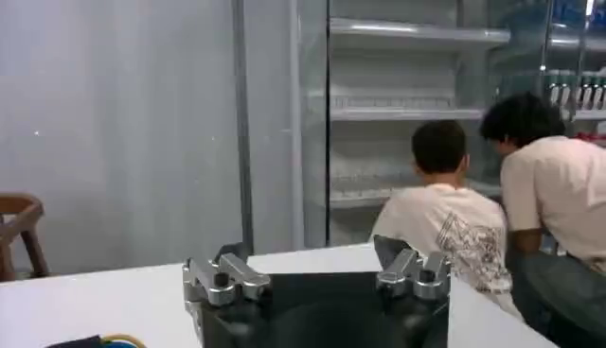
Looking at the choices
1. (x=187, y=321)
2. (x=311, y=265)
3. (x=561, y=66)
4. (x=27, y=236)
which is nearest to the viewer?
(x=187, y=321)

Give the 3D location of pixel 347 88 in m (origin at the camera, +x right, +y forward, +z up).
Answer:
(0.223, 1.700, 0.497)

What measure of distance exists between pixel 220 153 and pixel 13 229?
966mm

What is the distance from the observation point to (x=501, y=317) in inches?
16.86

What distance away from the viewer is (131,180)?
1738 mm

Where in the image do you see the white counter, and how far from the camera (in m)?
[114, 304], 0.471 m

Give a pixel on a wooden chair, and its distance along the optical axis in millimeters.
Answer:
(19,222), 1108 millimeters

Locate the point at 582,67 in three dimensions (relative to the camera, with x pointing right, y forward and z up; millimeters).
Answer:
(1365, 1535, 556)

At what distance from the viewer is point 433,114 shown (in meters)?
1.378

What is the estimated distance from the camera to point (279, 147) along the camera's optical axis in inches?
74.68

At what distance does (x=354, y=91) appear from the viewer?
171.1cm

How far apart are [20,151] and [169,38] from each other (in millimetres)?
961

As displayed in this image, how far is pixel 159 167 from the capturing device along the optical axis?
1.764m

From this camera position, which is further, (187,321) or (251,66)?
(251,66)

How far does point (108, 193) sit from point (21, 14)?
3.116 feet

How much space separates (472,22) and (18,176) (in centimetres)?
261.3

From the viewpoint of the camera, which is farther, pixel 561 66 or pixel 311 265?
pixel 561 66

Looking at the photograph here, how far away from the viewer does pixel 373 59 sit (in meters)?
1.710

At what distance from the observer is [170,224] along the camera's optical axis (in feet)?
5.982
